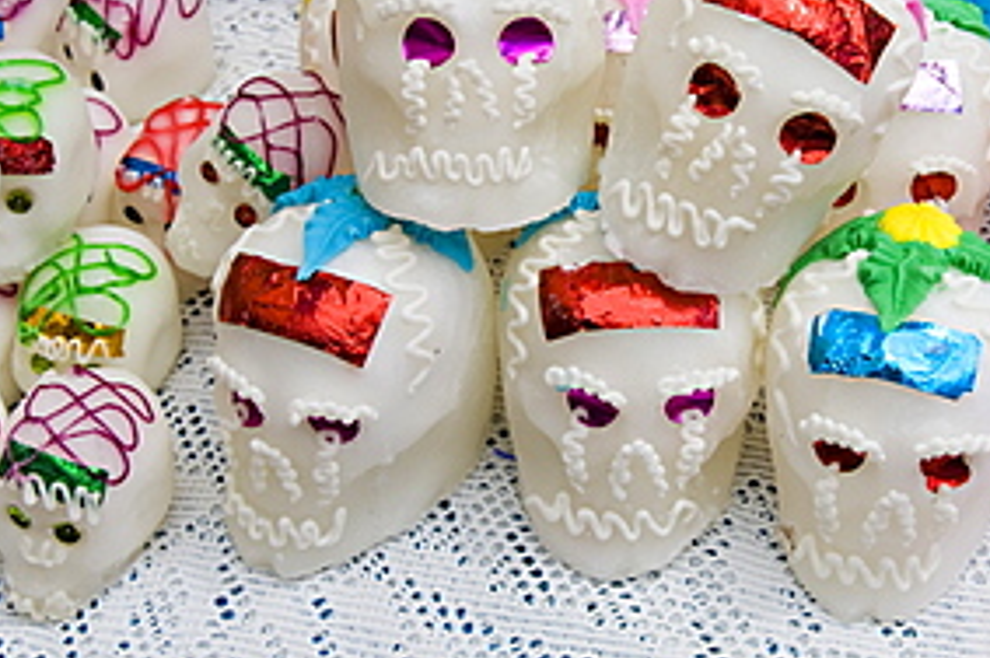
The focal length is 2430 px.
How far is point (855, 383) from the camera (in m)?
0.578
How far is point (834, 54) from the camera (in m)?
0.574
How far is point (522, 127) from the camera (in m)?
0.593
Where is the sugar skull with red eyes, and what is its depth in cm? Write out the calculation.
Pixel: (893, 407)
Edges: (865, 617), (921, 204)
Span in pixels = √((921 − 865)² + (617 − 204)²) = 417 px
Physical span ≈ 10.1 cm
Depth = focal length × physical span / span in pixels = 2430 × 10.1 / 417 = 58.9 cm
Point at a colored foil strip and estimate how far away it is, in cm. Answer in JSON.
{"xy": [802, 8], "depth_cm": 57.6}
